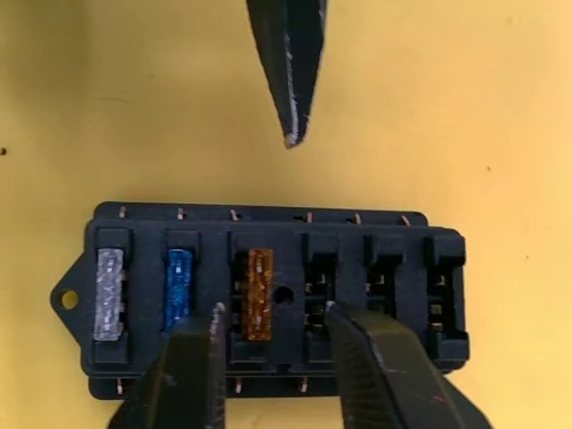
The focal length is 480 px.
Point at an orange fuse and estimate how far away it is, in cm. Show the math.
Position in the image: (257, 318)
Endpoints: (257, 340), (259, 249)
Span in pixels = √((259 − 257)² + (340 − 249)²) = 91 px
Physical span ≈ 2.1 cm
Depth = focal length × physical span ÷ span in pixels = 480 × 2.1 ÷ 91 = 11.1 cm
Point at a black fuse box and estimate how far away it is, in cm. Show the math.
Position in the image: (391, 264)
Endpoints: (52, 301), (462, 296)
Span in pixels = √((462 − 52)² + (301 − 296)²) = 410 px
Physical span ≈ 10.1 cm
Depth = focal length × physical span ÷ span in pixels = 480 × 10.1 ÷ 410 = 11.8 cm
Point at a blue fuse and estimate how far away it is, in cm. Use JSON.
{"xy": [180, 258], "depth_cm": 10.7}
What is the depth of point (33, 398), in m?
0.121
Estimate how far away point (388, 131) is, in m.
0.143
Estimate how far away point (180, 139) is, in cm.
13.4
